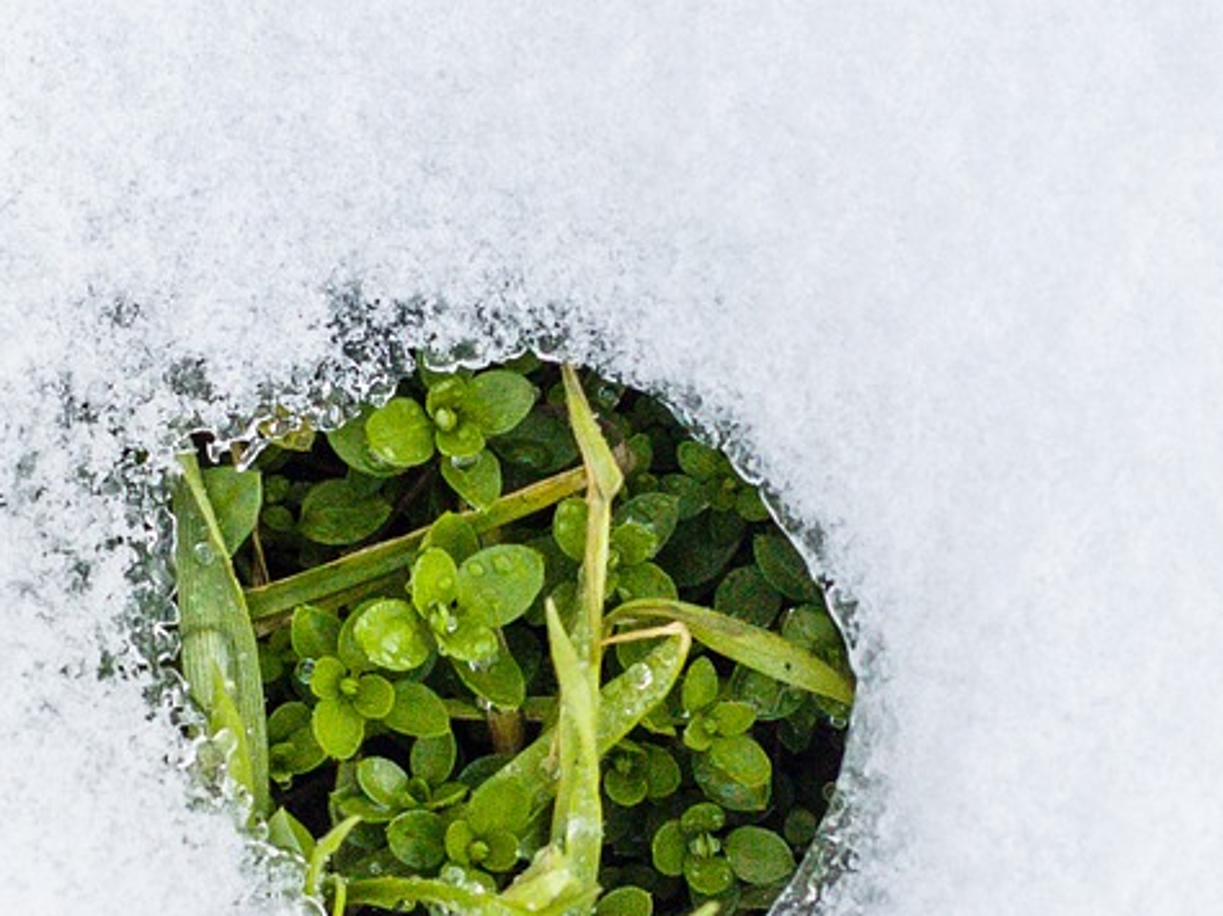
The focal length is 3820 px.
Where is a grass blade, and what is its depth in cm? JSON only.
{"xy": [220, 643], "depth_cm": 33.3}
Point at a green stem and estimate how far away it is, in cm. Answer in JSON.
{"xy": [403, 548], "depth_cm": 34.0}
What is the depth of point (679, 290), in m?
0.33
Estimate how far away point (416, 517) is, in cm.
34.5
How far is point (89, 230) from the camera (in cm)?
33.3
